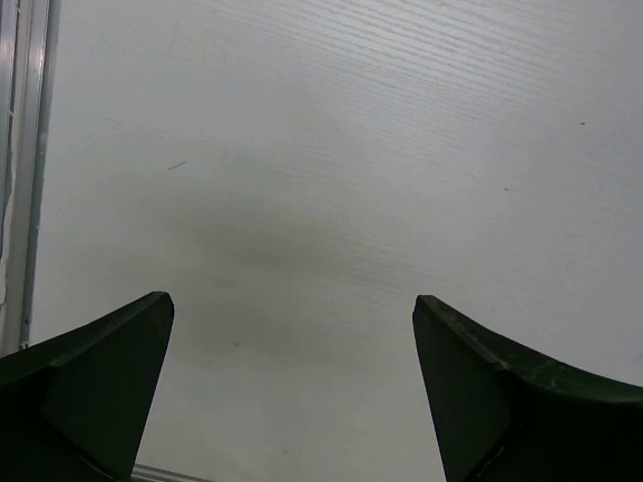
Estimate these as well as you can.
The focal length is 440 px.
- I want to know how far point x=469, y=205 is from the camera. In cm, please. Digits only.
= 29.9
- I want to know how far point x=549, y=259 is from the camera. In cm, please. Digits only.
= 31.1
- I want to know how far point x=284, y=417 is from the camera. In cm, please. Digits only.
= 34.3
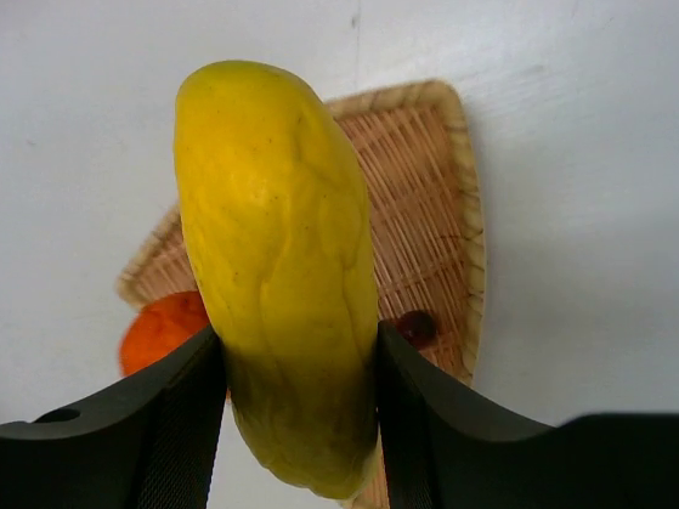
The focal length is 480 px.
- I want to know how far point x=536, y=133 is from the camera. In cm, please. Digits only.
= 23.4
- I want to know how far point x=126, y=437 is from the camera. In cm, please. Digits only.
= 6.8
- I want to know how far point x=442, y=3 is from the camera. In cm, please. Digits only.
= 23.8
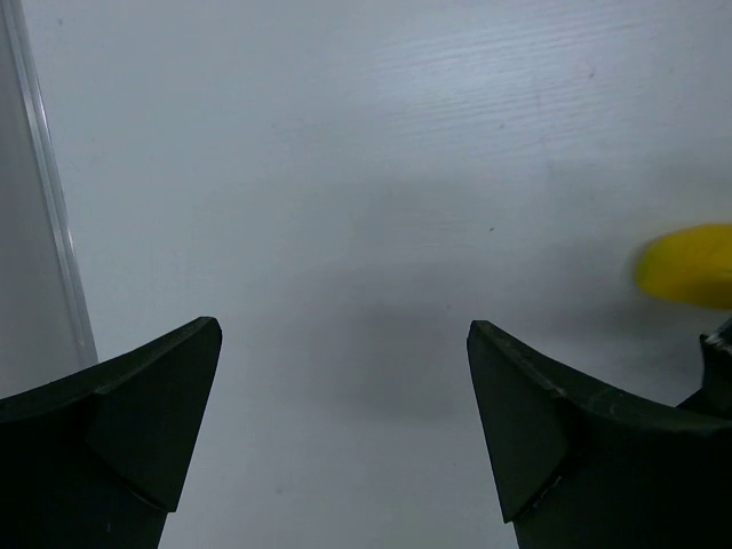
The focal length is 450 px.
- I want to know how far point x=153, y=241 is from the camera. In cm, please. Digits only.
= 35.3
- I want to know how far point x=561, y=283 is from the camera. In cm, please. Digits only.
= 29.7
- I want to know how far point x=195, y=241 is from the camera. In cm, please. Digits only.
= 34.5
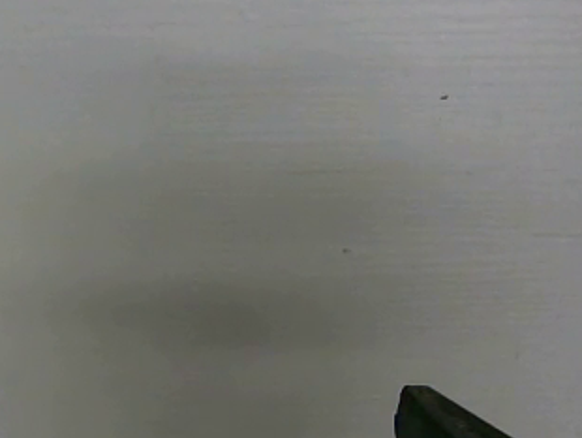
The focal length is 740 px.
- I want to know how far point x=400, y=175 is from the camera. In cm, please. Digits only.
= 26.3
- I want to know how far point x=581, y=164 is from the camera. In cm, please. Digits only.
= 26.1
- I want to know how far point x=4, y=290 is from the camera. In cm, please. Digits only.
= 27.5
